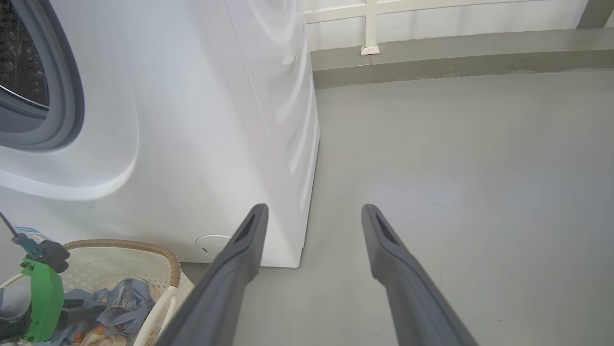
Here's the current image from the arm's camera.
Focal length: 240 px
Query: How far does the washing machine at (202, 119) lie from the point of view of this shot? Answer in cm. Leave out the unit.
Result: 19.2
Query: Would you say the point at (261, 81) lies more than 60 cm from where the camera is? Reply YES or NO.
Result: NO
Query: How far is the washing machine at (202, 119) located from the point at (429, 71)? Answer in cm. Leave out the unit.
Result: 83.9
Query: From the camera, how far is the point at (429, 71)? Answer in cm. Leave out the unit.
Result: 79.0
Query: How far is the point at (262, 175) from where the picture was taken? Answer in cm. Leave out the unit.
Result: 24.1
